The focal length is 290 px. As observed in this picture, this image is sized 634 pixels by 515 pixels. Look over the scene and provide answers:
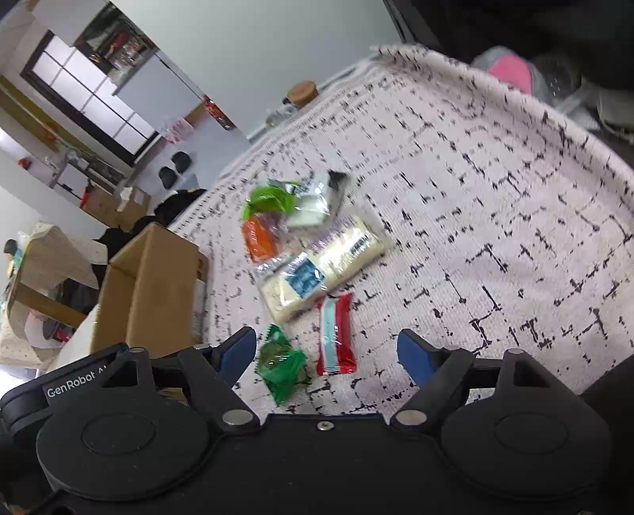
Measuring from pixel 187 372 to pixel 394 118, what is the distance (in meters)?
0.324

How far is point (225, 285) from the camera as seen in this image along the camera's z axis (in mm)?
341

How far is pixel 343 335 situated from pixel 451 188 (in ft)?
0.498

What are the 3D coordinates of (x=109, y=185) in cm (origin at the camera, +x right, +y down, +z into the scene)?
(-224.6, -77.4, 238.6)

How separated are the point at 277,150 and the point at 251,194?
0.139 m

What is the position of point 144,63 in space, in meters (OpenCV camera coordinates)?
(-1.426, -1.543, 1.597)

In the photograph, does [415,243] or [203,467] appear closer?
[203,467]

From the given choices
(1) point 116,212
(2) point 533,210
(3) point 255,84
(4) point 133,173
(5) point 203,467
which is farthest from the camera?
(4) point 133,173

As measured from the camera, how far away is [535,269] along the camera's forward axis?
6.55 inches

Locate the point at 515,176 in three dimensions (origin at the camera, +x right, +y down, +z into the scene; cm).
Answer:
(15.6, -7.0, 20.0)

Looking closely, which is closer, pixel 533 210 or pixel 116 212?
pixel 533 210

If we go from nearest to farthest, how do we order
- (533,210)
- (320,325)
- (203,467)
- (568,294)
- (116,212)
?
1. (203,467)
2. (568,294)
3. (533,210)
4. (320,325)
5. (116,212)

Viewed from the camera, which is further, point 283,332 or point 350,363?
point 283,332

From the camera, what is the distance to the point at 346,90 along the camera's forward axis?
1.224 ft

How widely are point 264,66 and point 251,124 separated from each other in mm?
308

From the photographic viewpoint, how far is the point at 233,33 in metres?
0.913

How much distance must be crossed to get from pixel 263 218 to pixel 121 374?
25.0 centimetres

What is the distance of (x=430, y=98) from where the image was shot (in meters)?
0.284

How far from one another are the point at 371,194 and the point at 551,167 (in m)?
0.171

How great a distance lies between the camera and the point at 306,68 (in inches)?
45.01

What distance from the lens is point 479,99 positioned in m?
0.243

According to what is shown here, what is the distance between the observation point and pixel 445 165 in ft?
0.800

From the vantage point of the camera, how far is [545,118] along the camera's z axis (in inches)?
6.37
